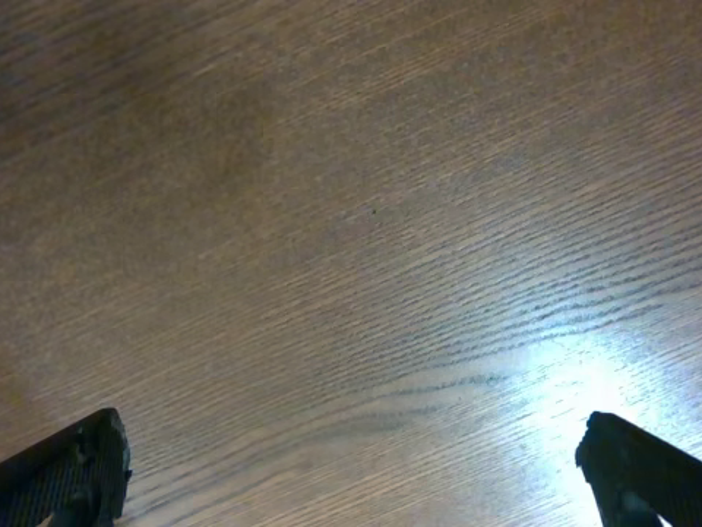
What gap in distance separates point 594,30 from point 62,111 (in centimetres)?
20.9

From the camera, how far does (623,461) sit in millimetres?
80

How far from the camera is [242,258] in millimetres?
195

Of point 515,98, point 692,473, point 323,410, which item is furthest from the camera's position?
point 323,410

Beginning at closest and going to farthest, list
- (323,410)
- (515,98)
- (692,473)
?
(692,473), (515,98), (323,410)

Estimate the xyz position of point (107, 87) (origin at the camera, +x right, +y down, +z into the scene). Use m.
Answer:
(-0.092, -0.067, 0.179)

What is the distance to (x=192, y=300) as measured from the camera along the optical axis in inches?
7.76

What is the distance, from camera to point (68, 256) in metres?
0.19

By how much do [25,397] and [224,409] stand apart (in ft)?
0.28

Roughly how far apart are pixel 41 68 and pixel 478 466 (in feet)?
0.81

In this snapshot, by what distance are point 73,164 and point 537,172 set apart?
7.28 inches

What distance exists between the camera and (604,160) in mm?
195

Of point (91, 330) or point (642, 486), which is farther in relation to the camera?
point (91, 330)

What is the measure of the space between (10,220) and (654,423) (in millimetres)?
295

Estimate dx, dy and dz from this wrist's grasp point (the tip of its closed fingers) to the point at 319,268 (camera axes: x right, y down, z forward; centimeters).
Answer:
(-1.3, -3.2, 10.3)

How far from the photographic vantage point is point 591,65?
0.615 ft

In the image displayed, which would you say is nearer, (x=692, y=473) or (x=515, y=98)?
(x=692, y=473)

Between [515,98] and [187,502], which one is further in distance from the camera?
[187,502]

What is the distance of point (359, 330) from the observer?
0.20m

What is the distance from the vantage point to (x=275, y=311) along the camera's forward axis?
20.0cm

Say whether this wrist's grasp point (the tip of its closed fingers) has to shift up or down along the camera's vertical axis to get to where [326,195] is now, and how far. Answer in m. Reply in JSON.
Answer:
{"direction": "up", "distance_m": 0.062}

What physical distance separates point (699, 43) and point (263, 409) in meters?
0.24

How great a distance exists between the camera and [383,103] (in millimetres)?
186

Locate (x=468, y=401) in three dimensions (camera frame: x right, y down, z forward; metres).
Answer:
(0.053, 0.062, 0.214)

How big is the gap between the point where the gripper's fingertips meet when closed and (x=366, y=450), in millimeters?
131

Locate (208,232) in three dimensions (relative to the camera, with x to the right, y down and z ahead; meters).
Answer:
(-0.058, -0.013, 0.192)

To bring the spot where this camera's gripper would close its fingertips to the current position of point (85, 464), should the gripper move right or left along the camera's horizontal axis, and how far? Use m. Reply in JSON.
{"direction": "left", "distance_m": 0.046}
